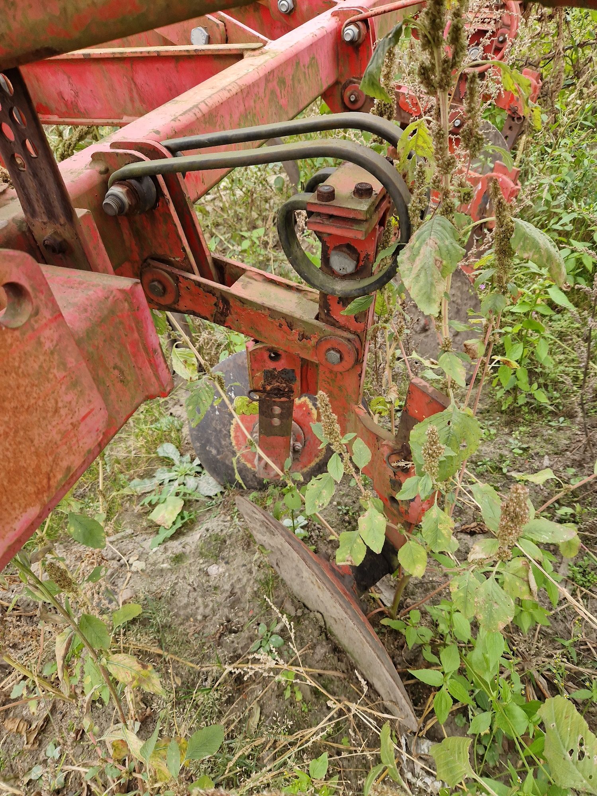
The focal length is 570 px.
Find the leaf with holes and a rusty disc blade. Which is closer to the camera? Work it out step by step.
Leaf with holes: at (430, 262), depth ≈ 57.6 cm
Rusty disc blade: at (330, 606), depth ≈ 91.0 cm
Compare the depths: 57.6 < 91.0
Closer: leaf with holes
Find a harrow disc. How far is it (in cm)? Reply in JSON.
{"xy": [231, 437], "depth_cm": 134.9}
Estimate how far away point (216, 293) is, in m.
0.823
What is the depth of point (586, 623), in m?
1.069
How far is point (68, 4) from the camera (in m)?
0.403
